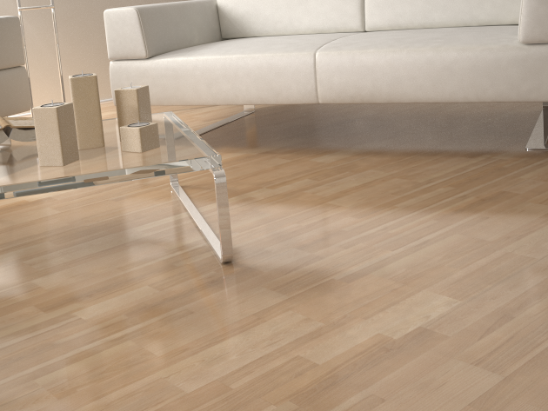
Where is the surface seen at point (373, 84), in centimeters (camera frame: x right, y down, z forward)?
(34, -41, 258)

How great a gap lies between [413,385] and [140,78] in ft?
6.69

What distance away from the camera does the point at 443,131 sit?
297 centimetres

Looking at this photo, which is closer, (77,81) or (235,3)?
(77,81)

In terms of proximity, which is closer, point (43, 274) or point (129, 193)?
point (43, 274)

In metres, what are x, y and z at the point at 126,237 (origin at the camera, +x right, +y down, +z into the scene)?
(-0.38, 0.08, 2.03)

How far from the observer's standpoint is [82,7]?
4.41 meters

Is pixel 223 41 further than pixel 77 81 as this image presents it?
Yes

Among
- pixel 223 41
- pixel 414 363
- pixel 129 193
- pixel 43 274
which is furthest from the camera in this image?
pixel 223 41

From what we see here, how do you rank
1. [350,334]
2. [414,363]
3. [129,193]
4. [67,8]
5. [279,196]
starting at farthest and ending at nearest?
[67,8] > [129,193] > [279,196] > [350,334] > [414,363]

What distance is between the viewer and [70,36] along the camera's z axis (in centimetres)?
439

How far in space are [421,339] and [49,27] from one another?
11.7 feet

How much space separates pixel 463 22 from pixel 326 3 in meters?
0.59

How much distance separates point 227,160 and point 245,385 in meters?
1.61

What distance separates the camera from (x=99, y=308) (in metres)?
1.60

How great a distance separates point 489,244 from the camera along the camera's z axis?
5.75 ft

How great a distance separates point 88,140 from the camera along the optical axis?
1.91 m

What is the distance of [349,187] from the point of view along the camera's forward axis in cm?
231

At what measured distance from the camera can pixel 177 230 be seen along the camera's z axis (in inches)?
80.5

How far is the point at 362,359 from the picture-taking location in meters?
1.30

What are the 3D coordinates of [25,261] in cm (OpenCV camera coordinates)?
(-60, 13, 191)

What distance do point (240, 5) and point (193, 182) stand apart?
46.1 inches

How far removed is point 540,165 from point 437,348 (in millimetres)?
1246
